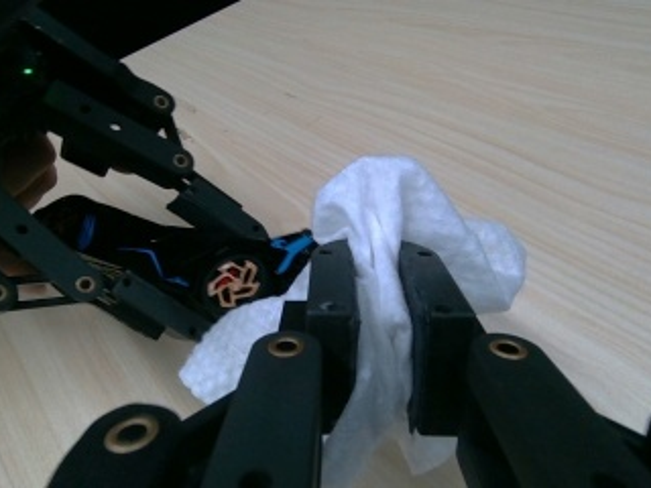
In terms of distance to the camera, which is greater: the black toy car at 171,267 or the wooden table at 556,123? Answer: the wooden table
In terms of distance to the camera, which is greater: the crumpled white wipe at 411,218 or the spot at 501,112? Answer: the spot at 501,112
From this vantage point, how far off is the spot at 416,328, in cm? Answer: 8.0 centimetres
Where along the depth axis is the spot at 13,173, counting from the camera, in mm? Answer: 164 millimetres
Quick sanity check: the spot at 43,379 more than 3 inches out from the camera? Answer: yes
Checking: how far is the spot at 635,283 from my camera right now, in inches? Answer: 7.3 inches
